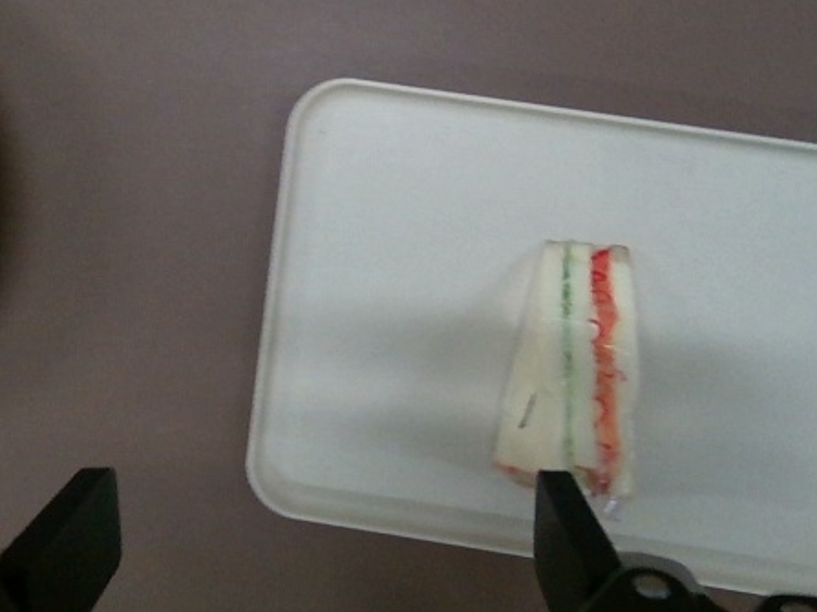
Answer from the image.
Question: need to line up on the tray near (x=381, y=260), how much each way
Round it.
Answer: Right: 1 cm, up: 0 cm

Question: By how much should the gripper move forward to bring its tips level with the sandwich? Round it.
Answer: 25 cm

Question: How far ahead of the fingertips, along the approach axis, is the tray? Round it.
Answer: 26 cm

